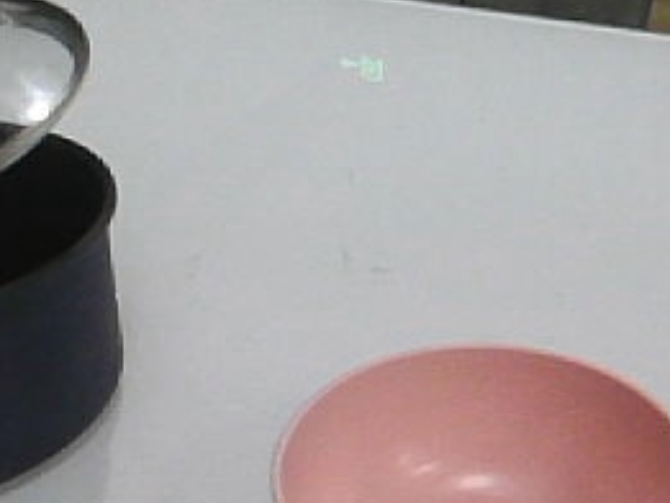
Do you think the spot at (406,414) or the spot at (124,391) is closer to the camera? The spot at (406,414), I think.
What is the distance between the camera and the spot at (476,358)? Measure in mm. The depth is 443 millimeters.
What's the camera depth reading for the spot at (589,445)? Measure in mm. 437 millimeters.
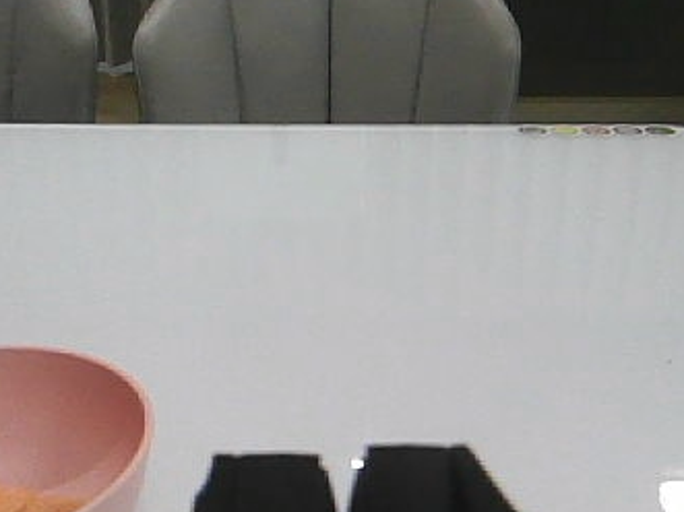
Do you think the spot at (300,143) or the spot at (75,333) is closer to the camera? The spot at (75,333), I think.
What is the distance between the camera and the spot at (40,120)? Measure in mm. The depth is 1301 millimeters.
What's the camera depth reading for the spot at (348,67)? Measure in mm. 1308 millimeters.
